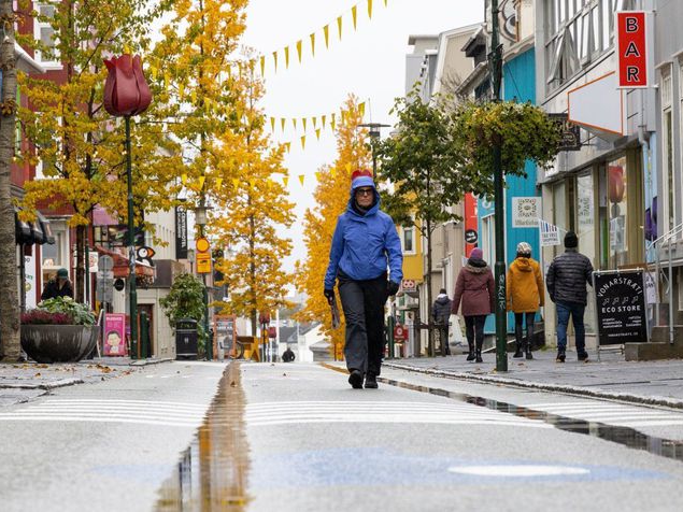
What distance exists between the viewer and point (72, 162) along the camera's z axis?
35.4 metres

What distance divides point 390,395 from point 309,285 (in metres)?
57.5

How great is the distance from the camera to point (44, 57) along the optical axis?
3533 cm

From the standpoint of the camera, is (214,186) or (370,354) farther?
(214,186)

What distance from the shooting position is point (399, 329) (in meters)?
42.3

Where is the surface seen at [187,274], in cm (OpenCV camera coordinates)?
(-541, 66, 5630)

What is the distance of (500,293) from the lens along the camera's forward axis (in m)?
19.4

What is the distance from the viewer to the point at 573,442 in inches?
304

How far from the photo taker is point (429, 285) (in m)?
38.2

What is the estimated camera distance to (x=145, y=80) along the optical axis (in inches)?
1321

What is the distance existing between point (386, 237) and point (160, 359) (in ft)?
79.2

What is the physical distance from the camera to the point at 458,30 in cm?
7336

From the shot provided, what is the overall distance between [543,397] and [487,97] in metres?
39.8

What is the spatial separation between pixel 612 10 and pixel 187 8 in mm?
22233

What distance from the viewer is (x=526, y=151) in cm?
2301

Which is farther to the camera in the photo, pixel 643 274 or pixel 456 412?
pixel 643 274

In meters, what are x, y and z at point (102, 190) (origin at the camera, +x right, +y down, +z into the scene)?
(-5.30, -1.44, 35.52)

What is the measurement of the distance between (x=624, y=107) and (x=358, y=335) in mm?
16508

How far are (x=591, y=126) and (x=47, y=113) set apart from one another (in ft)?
40.7

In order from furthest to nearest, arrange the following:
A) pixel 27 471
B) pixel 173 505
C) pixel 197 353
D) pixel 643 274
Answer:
pixel 197 353, pixel 643 274, pixel 27 471, pixel 173 505

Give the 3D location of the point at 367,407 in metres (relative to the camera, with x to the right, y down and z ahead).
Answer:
(0.18, 1.03, 10.87)

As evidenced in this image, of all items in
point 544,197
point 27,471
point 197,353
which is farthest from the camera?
point 197,353

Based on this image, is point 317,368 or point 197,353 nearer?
point 317,368
